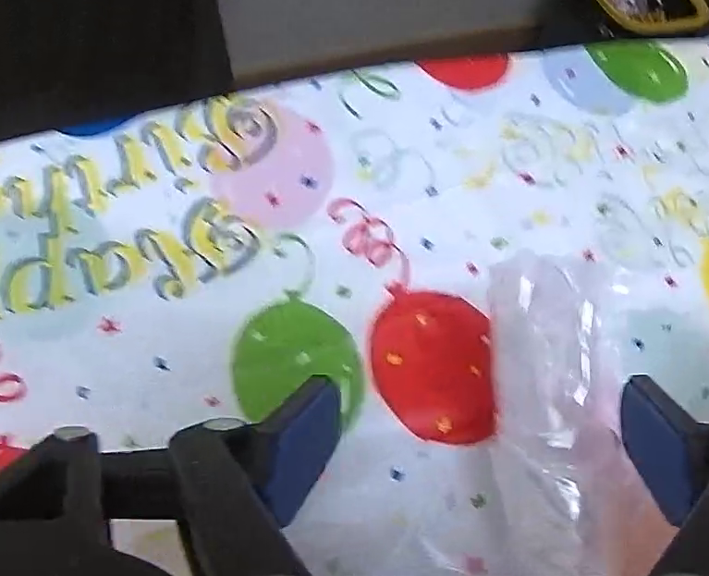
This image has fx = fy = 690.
Q: If I drew a straight line from the point at (586, 397) to the point at (446, 123), how long would it be? Use millimeters.
A: 100 mm.
Q: How far away does the point at (559, 152) sit from the point where this was shot? Use millimeters.
A: 223 mm.
Q: Estimate depth: the point at (454, 80). Use millimeters.
A: 232 mm.
Q: depth of the point at (115, 98)
Use millimeters.
A: 607 mm.
Q: What's the 3D distance the point at (271, 225) to the point at (115, 98)? Use millimeters.
A: 482 mm.
Q: Is it the case that the point at (446, 123) is closer to the camera than the point at (586, 397)? (yes/no)
A: No.
Q: If you stretched a string from the point at (117, 404) straight to the point at (454, 80), how long would it be? Use millimeters.
A: 153 mm.
Q: please estimate depth for the point at (117, 404)
Use millimeters.
A: 169 mm.
